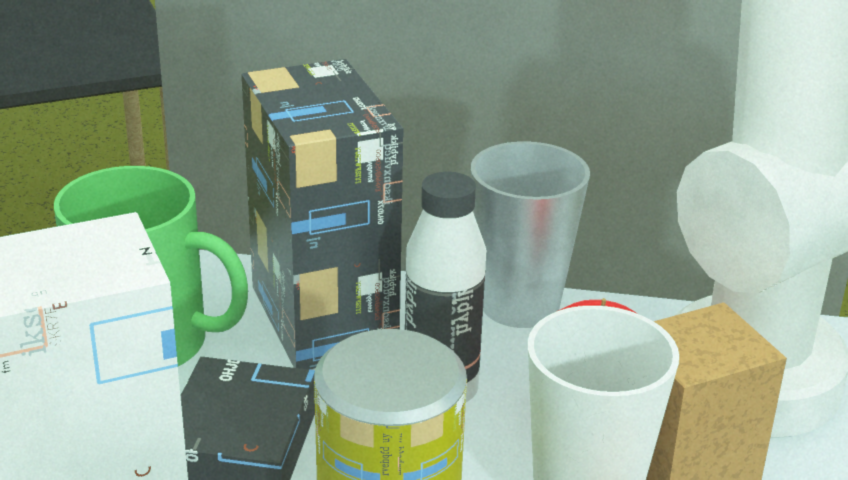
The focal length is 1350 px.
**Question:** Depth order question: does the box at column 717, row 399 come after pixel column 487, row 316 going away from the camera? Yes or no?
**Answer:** No

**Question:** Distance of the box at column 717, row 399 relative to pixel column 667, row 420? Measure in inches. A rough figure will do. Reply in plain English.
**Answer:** approx 1in

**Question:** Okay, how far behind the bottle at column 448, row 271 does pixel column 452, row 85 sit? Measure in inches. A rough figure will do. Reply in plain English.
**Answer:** 12in, approximately.

